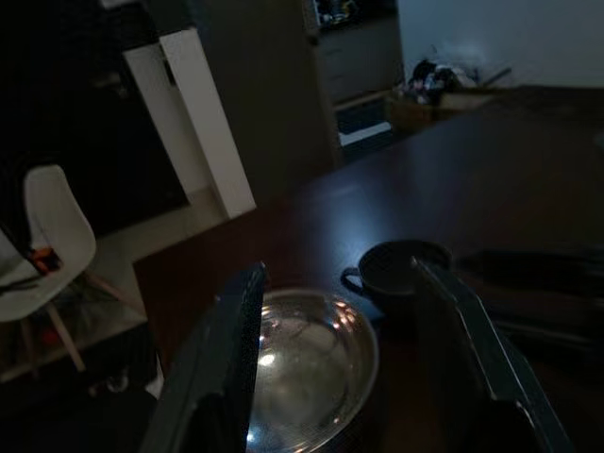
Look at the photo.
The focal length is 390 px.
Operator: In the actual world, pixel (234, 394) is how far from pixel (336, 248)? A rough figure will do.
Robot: 0.43 metres
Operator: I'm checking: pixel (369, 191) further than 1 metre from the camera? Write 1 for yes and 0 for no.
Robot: 0
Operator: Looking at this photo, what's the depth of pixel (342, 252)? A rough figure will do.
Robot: 0.49 metres
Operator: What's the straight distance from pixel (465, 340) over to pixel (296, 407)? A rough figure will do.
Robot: 0.27 metres
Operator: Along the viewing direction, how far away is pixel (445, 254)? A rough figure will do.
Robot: 0.31 metres
